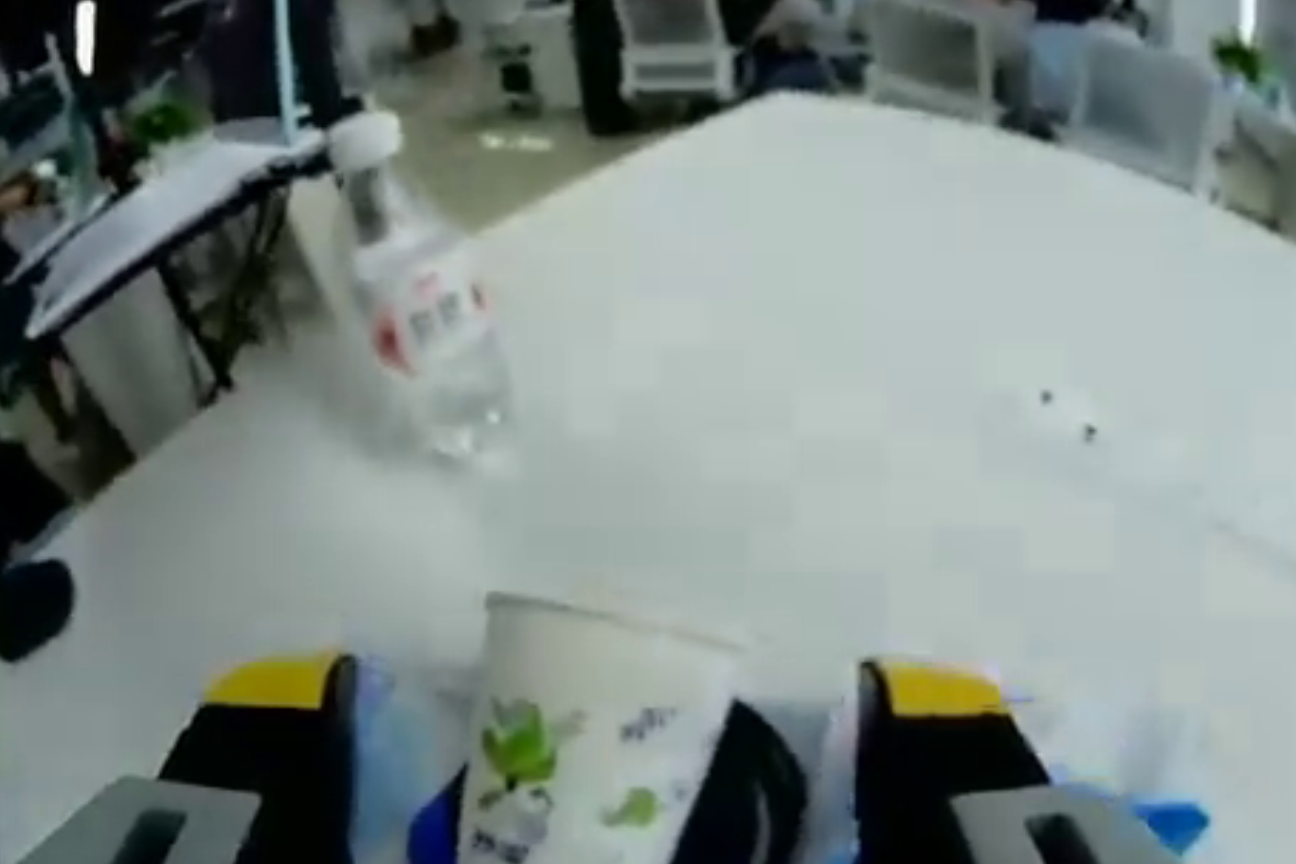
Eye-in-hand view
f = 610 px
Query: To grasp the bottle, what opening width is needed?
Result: about 55 millimeters
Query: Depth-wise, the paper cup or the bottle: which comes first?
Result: the paper cup
